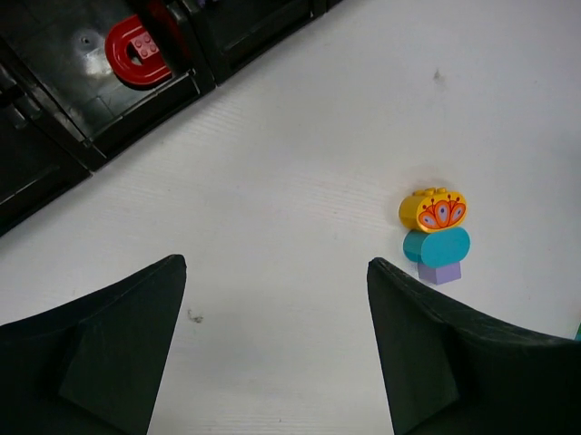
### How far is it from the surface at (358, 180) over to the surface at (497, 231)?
Best guess: 19.8 centimeters.

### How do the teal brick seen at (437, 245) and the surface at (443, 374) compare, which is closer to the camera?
Pretty sure it's the surface at (443, 374).

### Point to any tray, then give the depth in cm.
(92, 118), 28.9 centimeters

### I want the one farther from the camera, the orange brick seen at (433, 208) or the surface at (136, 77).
The orange brick seen at (433, 208), it's more distant.

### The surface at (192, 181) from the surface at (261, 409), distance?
It's about 23.9 centimeters.

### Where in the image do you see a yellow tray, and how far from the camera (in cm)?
I can't tell, because I don't see any yellow tray.

